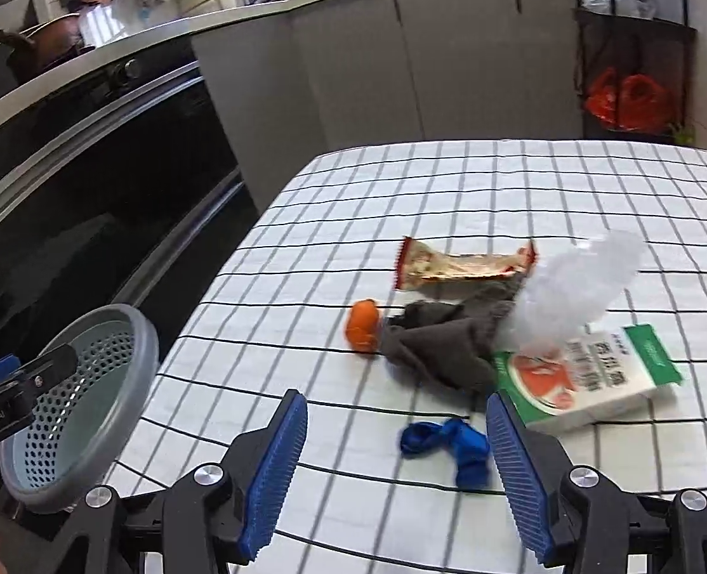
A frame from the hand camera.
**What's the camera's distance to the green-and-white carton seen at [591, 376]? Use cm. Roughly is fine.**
approx. 18 cm

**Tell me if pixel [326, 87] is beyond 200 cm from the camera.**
no

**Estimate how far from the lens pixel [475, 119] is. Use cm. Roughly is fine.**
approx. 112 cm

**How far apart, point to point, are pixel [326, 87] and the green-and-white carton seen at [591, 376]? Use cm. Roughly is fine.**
approx. 127 cm

